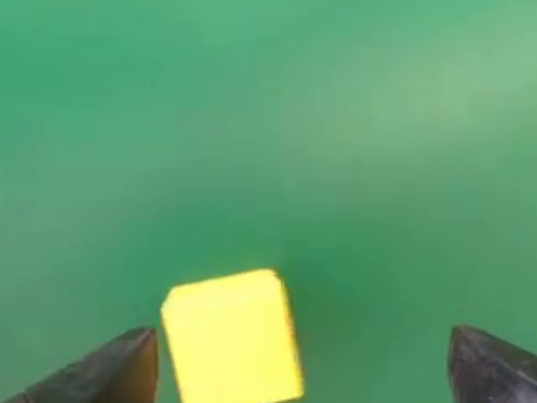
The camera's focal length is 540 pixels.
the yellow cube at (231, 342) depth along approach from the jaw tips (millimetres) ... 28
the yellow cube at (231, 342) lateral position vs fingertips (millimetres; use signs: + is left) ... 17
